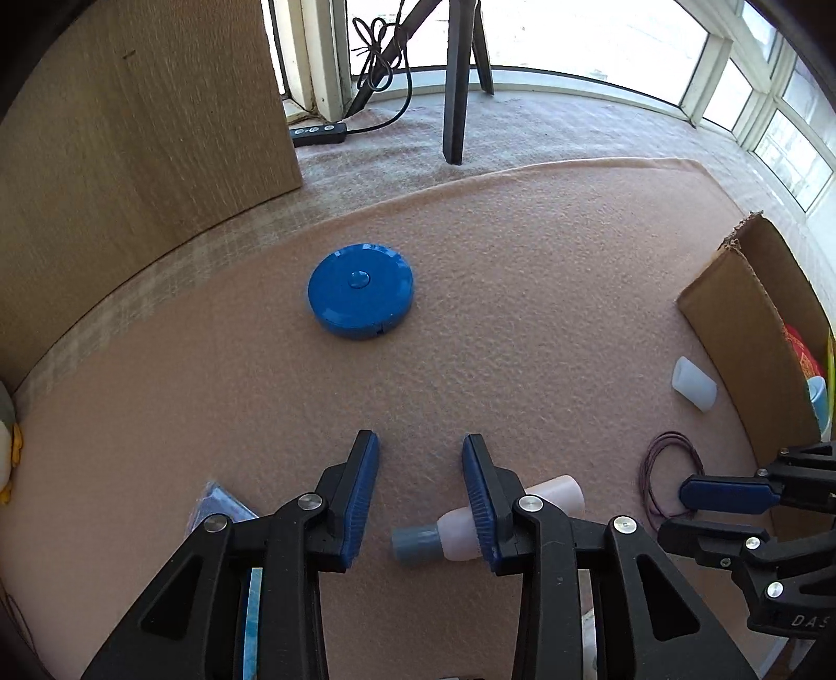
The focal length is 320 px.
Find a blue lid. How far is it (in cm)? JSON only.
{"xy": [361, 286], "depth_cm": 14.4}
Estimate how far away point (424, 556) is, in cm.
10.6
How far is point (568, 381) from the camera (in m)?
0.141
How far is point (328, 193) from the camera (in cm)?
19.5
